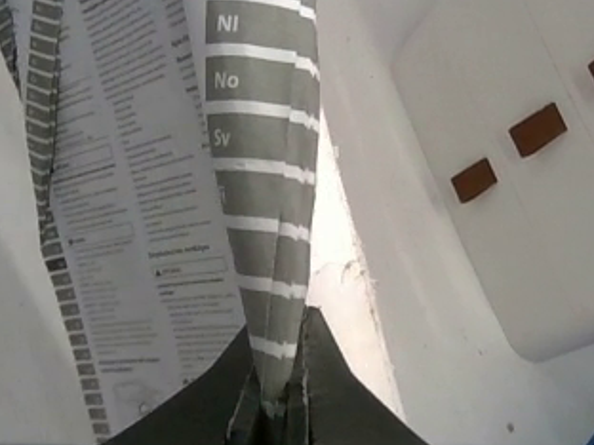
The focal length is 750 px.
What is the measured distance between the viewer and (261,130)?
0.13 metres

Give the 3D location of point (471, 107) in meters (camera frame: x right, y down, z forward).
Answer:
(0.123, -0.081, 0.525)

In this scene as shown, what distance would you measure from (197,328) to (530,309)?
0.36 m

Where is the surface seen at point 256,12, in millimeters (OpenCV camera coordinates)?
(-7, -37, 131)

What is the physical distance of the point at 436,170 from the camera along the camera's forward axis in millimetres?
574

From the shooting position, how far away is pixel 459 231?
564 millimetres

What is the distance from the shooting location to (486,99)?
1.672ft

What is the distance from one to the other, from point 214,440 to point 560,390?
20.25 inches

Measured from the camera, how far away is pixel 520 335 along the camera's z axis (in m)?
0.54

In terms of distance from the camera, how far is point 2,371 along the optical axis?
1.386 feet

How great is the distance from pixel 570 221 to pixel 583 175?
33 millimetres

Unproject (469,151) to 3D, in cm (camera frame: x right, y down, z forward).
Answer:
(12.5, -5.1, 53.6)

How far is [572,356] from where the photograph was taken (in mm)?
561

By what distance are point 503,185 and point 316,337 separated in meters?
0.42

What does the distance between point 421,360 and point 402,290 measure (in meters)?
0.05

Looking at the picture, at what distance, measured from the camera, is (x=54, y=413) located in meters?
0.42

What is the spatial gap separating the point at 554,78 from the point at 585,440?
268mm

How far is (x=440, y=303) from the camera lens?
21.25 inches
